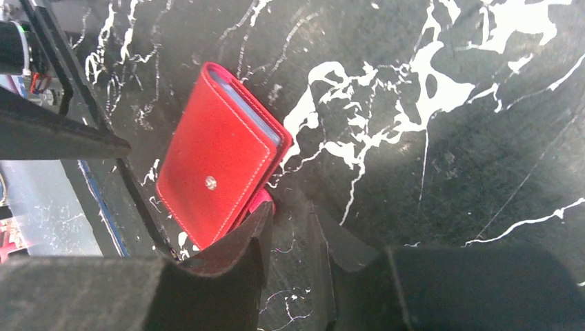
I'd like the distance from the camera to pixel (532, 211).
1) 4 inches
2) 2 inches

1)

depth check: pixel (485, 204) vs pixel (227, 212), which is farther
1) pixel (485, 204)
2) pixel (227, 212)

2)

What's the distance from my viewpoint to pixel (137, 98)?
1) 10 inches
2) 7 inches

1)

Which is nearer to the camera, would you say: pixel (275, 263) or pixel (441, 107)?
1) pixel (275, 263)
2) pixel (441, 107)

2)

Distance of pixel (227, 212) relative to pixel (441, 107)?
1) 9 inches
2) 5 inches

2)

